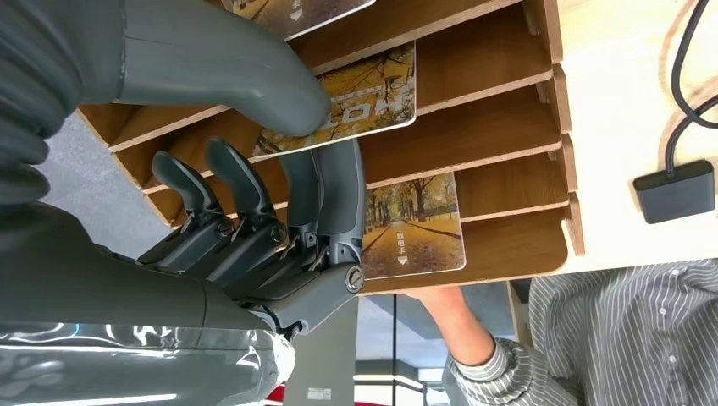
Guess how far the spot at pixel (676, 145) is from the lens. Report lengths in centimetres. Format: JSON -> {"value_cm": 28.5}
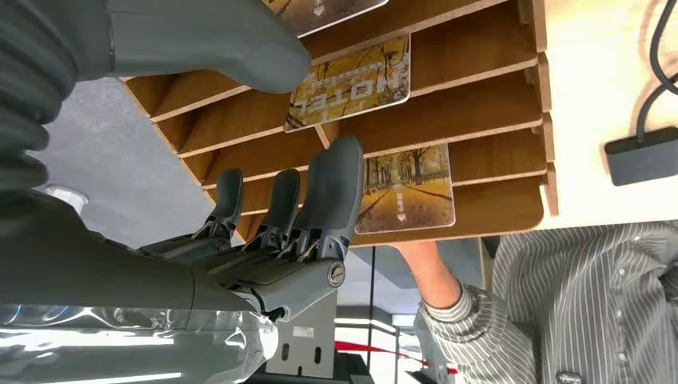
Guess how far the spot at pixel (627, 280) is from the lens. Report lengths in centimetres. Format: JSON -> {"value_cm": 54.1}
